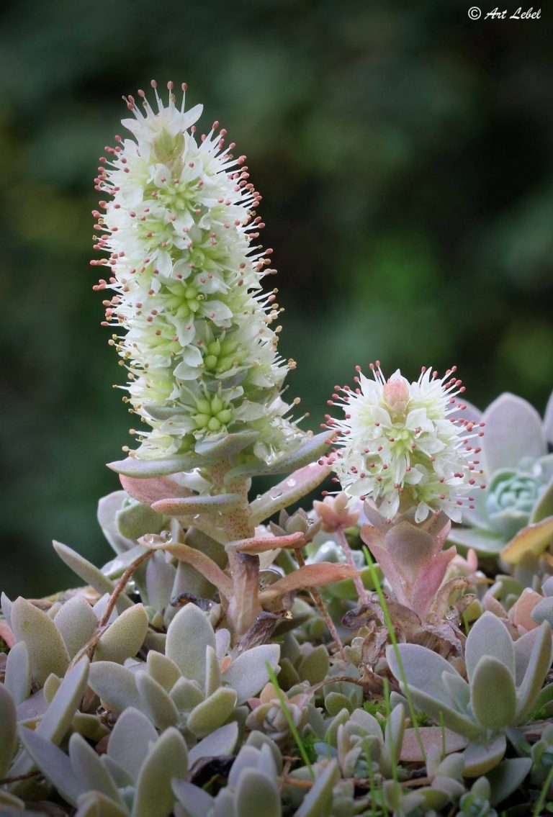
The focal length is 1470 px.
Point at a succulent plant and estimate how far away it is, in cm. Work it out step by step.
Location: (187, 677)
Opposite edges: (96, 692), (277, 664)
Size in pixels = sqrt((277 - 96)**2 + (692 - 664)**2) = 183 px
Physical size ~ 3.9 cm
Depth = focal length * physical size / size in pixels = 1470 * 3.9 / 183 = 31.3 cm
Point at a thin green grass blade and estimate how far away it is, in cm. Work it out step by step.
Location: (289, 719)
Opposite edges: (266, 661), (314, 779)
Size in pixels = sqrt((314 - 266)**2 + (779 - 661)**2) = 127 px
Physical size ~ 2.5 cm
Depth = focal length * physical size / size in pixels = 1470 * 2.5 / 127 = 28.9 cm
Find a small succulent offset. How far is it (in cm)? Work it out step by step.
Location: (474, 692)
Opposite edges: (415, 705), (550, 661)
Size in pixels = sqrt((550 - 415)**2 + (705 - 661)**2) = 142 px
Physical size ~ 2.9 cm
Depth = focal length * physical size / size in pixels = 1470 * 2.9 / 142 = 30.0 cm
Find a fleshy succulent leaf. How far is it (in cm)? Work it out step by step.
Location: (285, 461)
Opposite edges: (225, 480), (327, 445)
Size in pixels = sqrt((327 - 225)**2 + (480 - 445)**2) = 108 px
Physical size ~ 2.4 cm
Depth = focal length * physical size / size in pixels = 1470 * 2.4 / 108 = 32.7 cm
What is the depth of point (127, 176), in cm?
32.4
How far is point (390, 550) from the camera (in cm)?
32.9
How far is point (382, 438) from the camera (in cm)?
32.3
